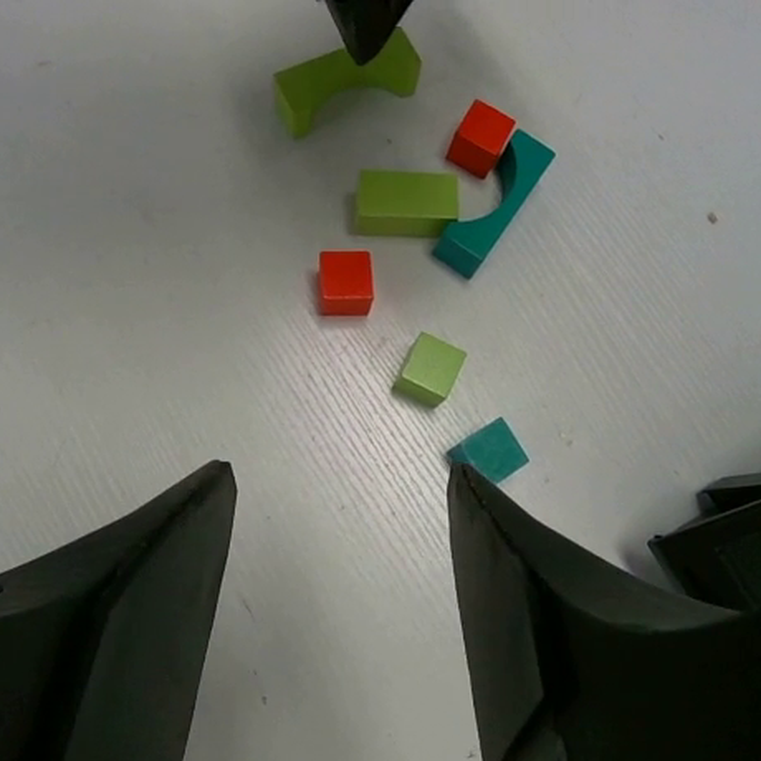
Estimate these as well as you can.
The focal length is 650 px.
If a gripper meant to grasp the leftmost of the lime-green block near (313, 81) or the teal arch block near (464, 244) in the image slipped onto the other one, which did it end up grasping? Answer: The teal arch block.
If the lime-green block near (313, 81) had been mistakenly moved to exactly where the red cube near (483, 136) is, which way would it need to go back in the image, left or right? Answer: Left.
